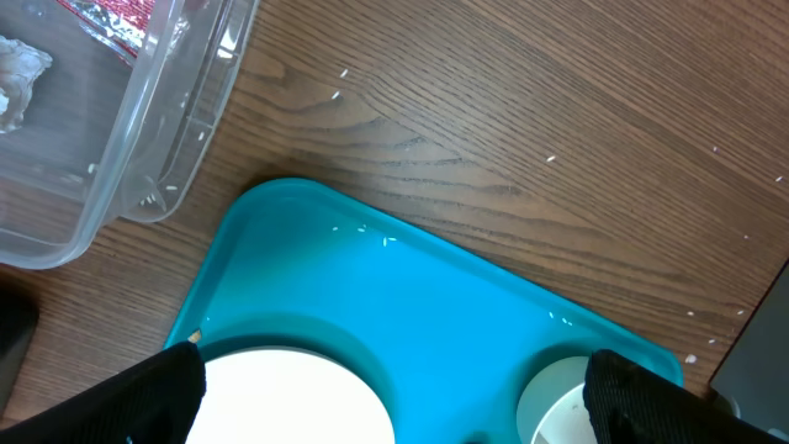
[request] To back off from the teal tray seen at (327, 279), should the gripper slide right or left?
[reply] Right.
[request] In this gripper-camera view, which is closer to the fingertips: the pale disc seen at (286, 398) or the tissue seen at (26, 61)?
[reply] The pale disc.
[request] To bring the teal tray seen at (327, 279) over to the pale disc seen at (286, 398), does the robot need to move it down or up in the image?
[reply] Down.
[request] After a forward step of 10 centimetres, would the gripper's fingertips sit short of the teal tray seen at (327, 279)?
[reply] Yes.
